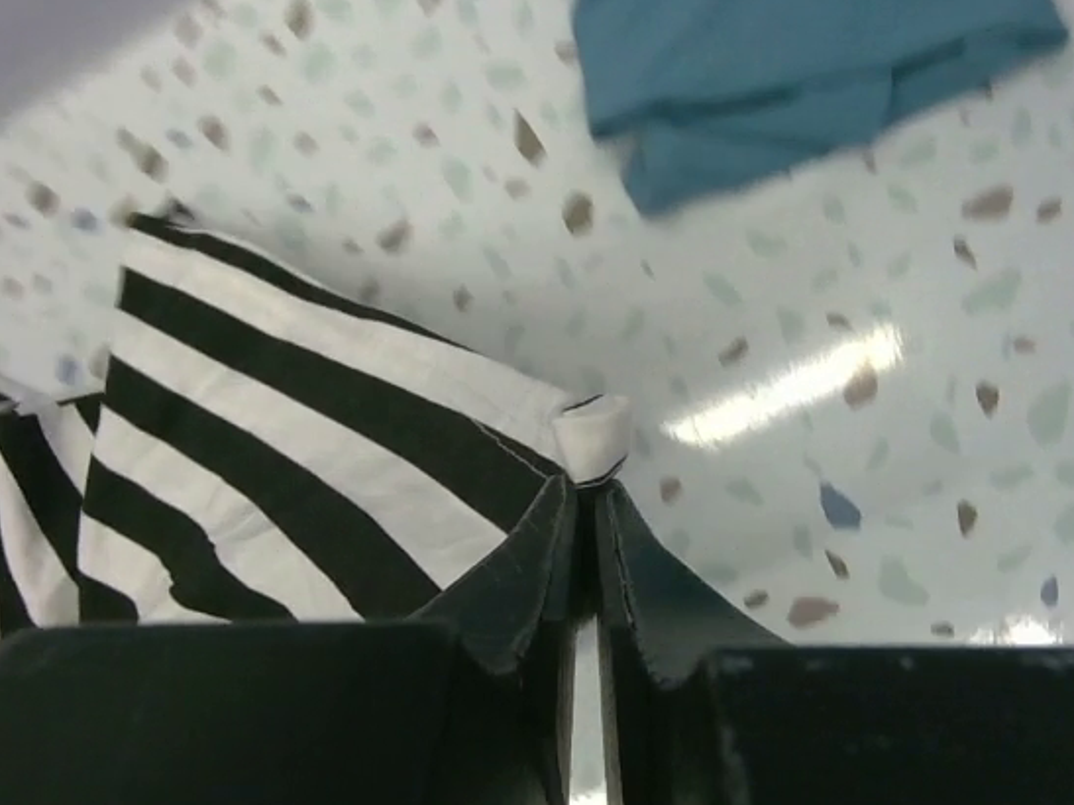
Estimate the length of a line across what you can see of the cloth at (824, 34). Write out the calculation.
Actual span ≈ 18.8 cm
Edge pixels: (584, 71), (1052, 1)
Apparent span = √((1052 - 584)² + (71 - 1)²) = 473 px
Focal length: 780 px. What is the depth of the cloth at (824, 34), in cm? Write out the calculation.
Depth = focal length · actual span / apparent span = 780 · 18.8 / 473 = 31.0 cm
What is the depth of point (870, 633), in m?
0.312
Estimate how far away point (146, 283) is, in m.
0.389
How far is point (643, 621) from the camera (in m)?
0.079
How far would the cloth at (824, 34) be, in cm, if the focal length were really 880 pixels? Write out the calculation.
Depth = focal length · actual span / apparent span = 880 · 18.8 / 473 = 35.0 cm
